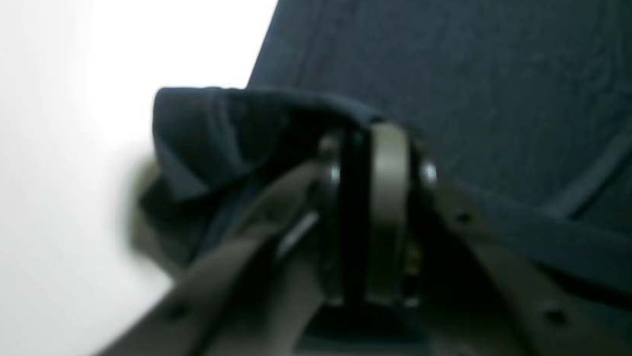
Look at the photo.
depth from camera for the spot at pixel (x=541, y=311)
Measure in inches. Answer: 2.3 in
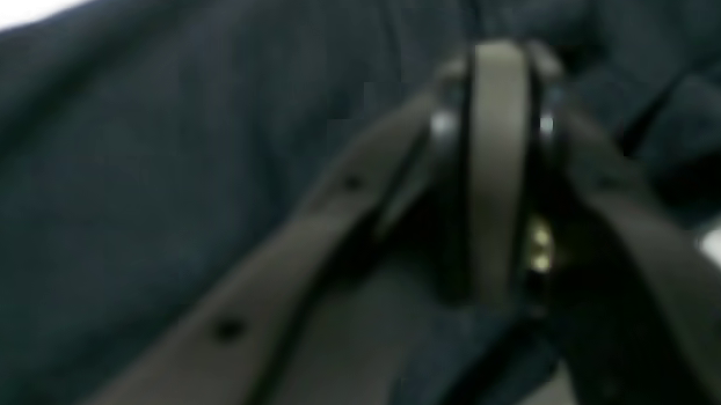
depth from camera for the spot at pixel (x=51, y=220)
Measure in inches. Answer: 7.4 in
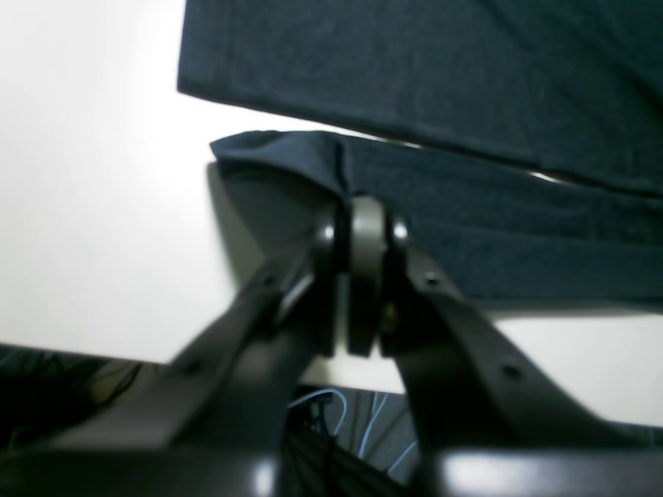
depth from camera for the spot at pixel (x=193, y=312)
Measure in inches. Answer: 5.6 in
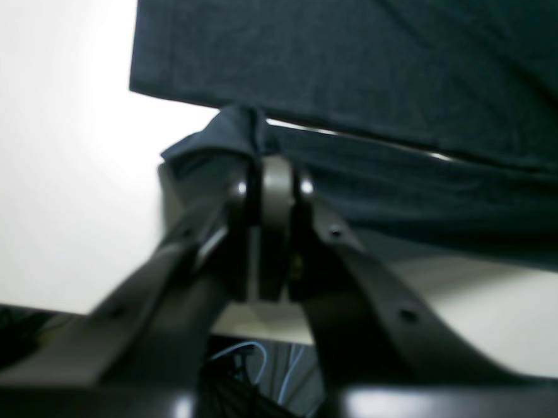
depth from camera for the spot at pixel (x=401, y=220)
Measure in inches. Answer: 8.1 in
